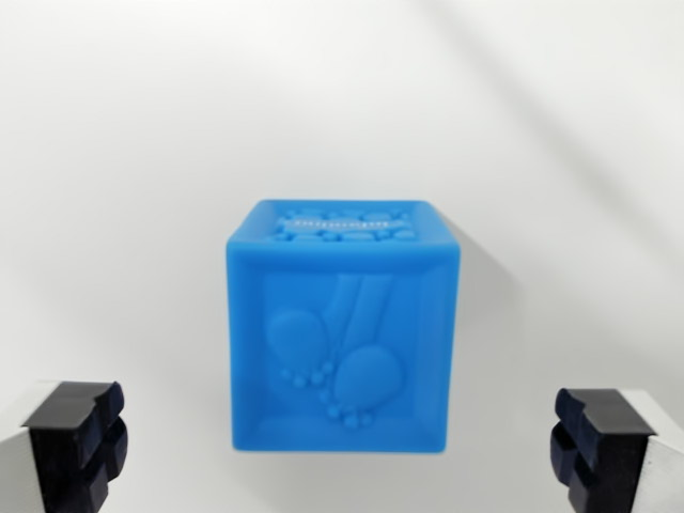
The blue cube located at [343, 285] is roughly 52 mm across.
